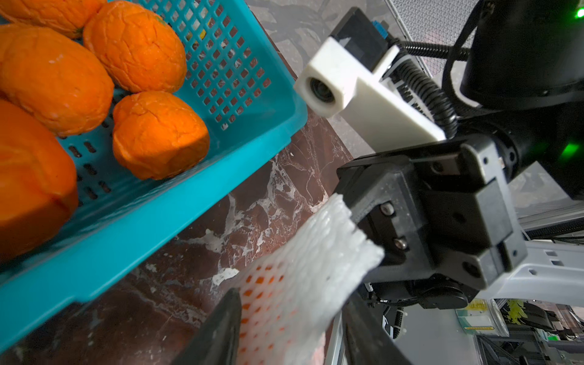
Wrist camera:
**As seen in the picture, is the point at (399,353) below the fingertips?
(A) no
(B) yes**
(B) yes

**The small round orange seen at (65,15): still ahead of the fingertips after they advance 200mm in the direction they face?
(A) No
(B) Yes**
(A) No

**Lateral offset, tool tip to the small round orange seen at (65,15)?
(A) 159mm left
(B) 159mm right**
(A) 159mm left

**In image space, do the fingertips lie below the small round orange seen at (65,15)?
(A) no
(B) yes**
(B) yes

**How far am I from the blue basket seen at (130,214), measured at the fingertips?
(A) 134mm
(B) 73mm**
(B) 73mm

